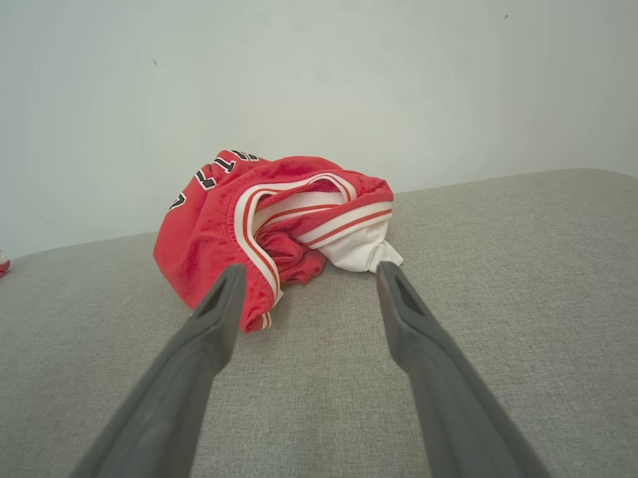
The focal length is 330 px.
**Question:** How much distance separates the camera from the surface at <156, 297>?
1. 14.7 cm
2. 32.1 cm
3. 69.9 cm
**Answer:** 2. 32.1 cm

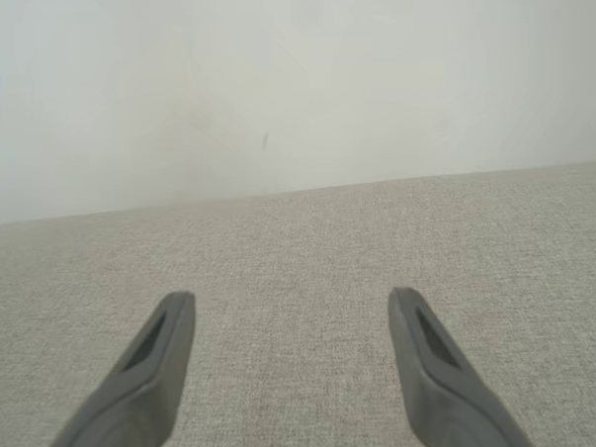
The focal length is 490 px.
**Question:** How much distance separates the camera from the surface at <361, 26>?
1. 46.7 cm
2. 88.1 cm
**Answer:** 1. 46.7 cm

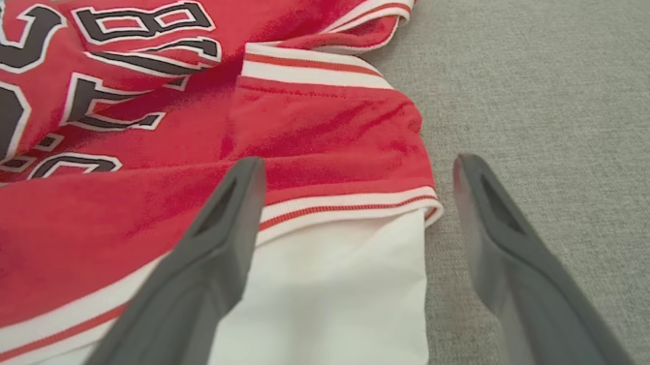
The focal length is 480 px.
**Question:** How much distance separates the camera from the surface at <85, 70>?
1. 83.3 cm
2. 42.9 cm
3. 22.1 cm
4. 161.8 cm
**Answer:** 3. 22.1 cm

